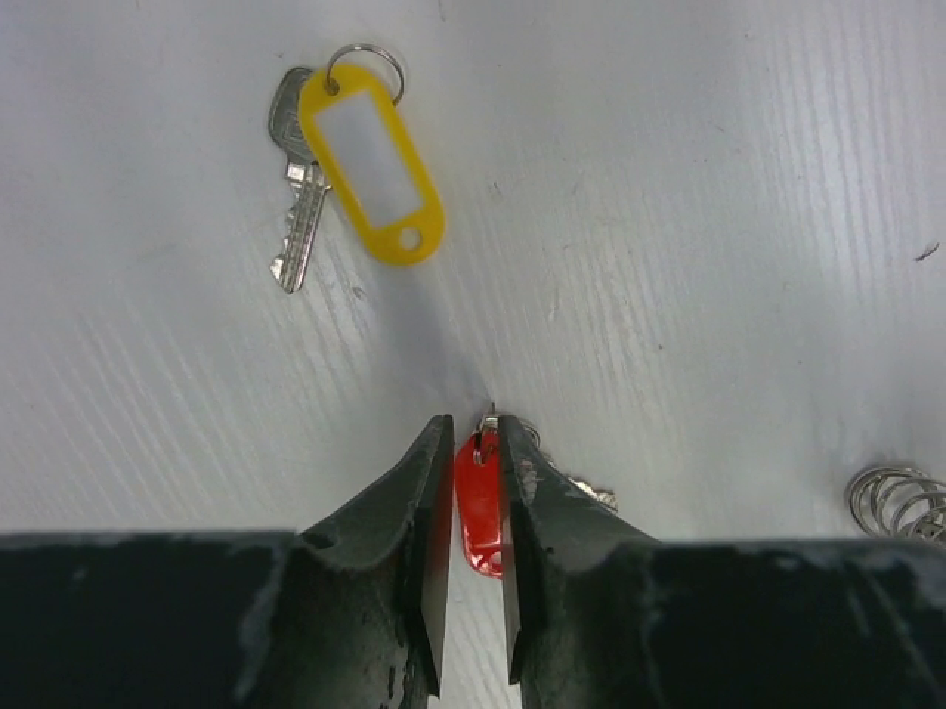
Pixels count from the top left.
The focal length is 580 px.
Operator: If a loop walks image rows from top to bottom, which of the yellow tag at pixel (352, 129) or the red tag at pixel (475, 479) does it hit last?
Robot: the red tag
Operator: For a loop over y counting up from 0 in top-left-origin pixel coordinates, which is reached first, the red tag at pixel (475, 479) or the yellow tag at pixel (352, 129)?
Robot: the yellow tag
